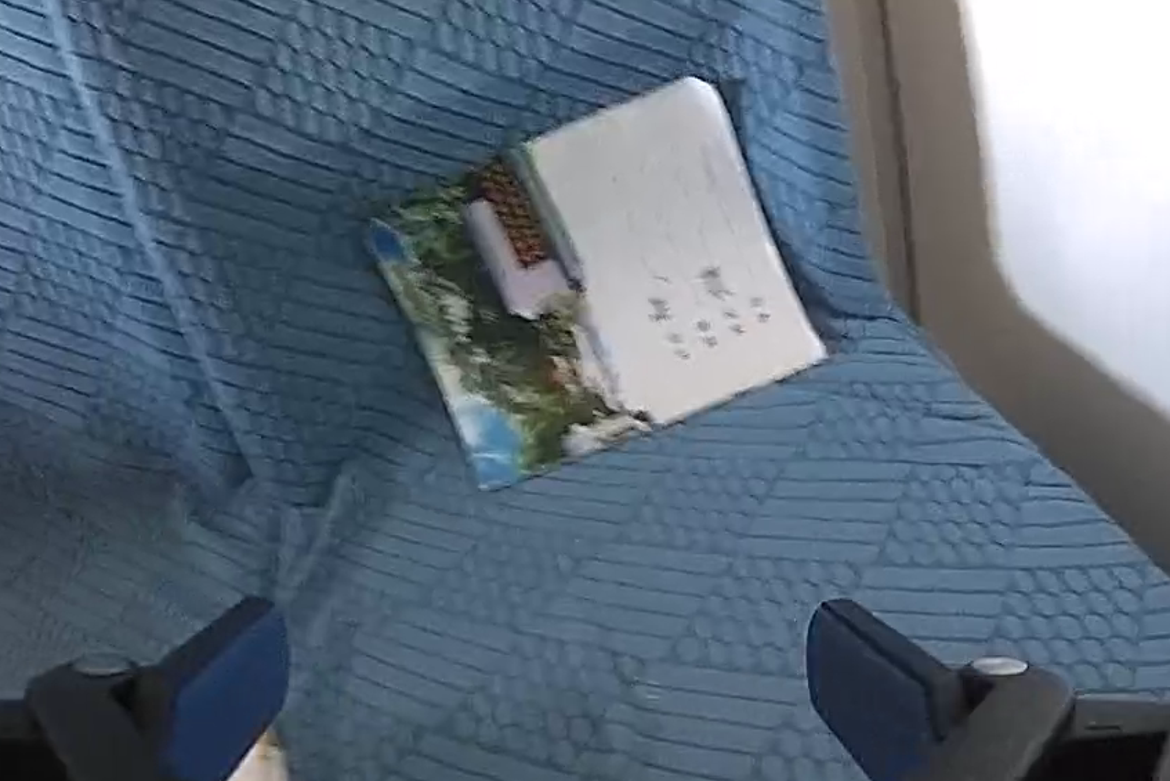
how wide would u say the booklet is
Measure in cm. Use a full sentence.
To fit around the booklet, the fingers should spread 17.9 cm.
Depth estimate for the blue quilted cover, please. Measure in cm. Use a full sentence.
The z-distance from the camera to the blue quilted cover is 40.0 cm.
